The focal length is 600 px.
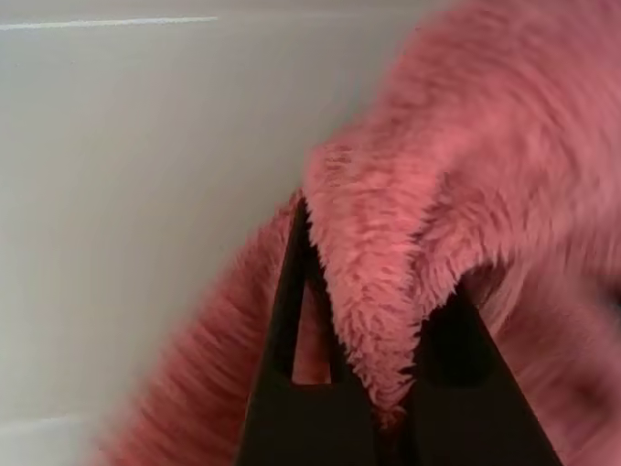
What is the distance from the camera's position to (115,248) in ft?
0.551

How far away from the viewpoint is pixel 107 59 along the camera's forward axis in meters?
0.185

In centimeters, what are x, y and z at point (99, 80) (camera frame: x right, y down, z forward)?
(-6.6, -4.7, 18.3)

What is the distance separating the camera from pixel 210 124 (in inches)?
7.09

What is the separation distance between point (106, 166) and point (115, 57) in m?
0.037

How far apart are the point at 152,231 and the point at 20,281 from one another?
1.54 inches

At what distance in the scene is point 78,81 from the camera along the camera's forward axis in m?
0.183

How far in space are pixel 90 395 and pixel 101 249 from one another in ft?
0.137

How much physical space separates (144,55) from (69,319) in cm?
8.4

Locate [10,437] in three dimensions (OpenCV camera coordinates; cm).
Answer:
(-8.4, 5.7, 16.5)

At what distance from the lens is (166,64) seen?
7.29 inches

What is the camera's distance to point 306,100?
0.183 metres

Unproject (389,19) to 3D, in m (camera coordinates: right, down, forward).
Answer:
(0.025, -0.069, 0.193)

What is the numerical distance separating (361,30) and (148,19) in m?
0.069

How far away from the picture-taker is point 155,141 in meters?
0.178

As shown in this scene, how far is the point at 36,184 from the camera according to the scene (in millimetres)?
173

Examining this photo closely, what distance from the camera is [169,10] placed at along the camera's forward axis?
0.626 ft

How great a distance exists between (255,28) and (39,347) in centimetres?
11.6
